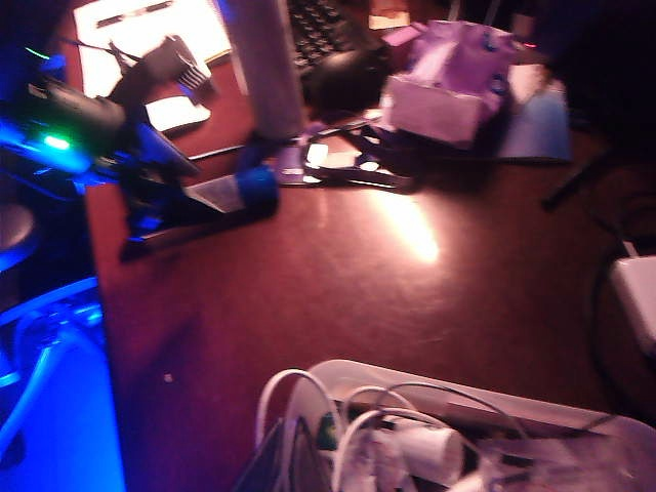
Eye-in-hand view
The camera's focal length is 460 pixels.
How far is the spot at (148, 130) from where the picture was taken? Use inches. 15.9 inches.
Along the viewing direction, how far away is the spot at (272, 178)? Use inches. 19.4 inches.
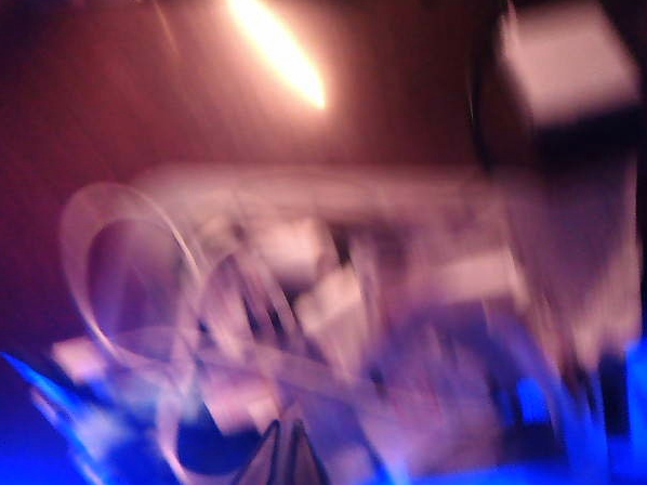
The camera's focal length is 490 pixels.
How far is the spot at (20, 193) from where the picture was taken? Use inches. 14.0 inches.
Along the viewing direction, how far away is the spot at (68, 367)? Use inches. 12.2 inches.
